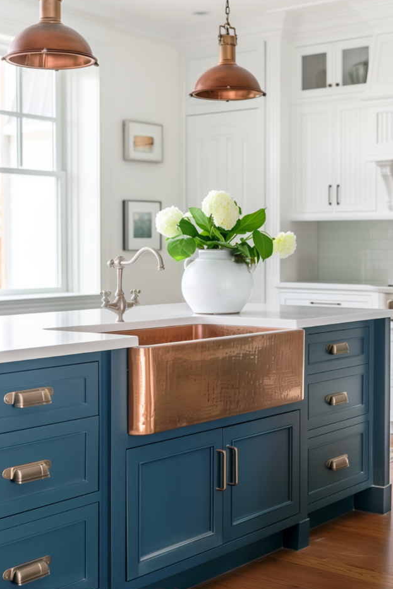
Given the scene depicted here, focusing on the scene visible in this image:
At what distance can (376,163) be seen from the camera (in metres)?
5.16

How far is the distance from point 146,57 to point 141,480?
14.0ft

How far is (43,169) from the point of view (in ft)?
17.7

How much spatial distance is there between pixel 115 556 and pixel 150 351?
0.61m

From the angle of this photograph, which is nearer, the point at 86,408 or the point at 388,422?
the point at 86,408

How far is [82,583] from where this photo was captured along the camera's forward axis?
2.13 m

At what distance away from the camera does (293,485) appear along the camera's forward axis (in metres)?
2.88

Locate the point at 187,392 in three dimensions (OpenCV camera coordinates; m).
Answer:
(-0.03, 0.31, 2.36)

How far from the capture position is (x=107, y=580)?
219 centimetres

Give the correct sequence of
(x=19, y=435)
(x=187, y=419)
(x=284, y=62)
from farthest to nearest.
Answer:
(x=284, y=62), (x=187, y=419), (x=19, y=435)

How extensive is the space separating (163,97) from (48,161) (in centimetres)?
113

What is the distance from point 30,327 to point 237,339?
2.31 feet

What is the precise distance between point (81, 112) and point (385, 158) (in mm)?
2213

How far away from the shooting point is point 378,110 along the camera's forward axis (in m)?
5.08

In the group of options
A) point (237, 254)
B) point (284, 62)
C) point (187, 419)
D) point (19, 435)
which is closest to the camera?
point (19, 435)

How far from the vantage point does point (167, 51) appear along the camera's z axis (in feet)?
19.5

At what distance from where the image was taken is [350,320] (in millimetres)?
3101

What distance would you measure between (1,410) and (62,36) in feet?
4.11

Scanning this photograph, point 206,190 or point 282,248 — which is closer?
point 282,248

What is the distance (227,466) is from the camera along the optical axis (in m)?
2.57

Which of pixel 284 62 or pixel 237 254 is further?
pixel 284 62

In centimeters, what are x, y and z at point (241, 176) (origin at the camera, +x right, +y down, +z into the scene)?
(35, -93, 582)

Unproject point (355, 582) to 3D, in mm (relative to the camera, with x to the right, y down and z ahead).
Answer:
(561, 1017, 2623)
